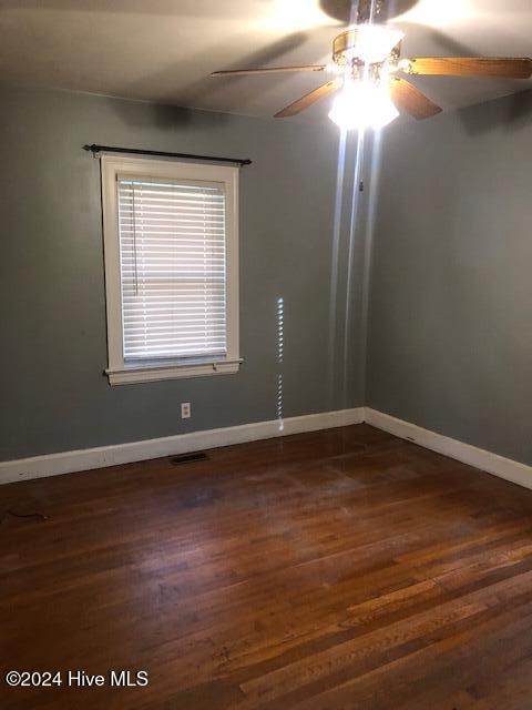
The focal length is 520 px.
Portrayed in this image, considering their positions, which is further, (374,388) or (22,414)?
(374,388)

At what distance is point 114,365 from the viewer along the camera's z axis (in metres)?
3.52

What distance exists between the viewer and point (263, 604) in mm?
2176

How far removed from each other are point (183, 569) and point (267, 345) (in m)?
2.02

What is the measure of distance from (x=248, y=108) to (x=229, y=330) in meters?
1.54

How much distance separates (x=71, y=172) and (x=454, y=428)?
3.13 meters

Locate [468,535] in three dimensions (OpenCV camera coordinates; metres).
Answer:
(1.06, 0.95, 2.72)

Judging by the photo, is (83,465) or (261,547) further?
(83,465)

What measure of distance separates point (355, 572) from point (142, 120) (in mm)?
2985

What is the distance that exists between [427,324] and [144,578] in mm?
2686

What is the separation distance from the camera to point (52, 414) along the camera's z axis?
11.1 feet

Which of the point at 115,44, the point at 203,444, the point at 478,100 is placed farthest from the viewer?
the point at 203,444

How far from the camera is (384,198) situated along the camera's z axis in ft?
13.9

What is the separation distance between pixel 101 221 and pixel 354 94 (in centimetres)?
187

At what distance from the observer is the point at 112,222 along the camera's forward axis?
337 cm

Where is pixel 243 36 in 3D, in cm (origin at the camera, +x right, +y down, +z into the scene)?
(-11, -147, 240)

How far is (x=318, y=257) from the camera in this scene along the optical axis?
13.7ft

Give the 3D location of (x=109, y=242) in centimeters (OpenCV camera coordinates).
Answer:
(-102, -74, 338)

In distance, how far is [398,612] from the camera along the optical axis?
212 cm

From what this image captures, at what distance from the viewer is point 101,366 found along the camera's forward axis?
11.5 ft

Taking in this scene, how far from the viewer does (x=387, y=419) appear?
437cm

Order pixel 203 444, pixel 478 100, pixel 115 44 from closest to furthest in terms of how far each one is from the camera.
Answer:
pixel 115 44 → pixel 478 100 → pixel 203 444

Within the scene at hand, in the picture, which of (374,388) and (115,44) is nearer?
(115,44)
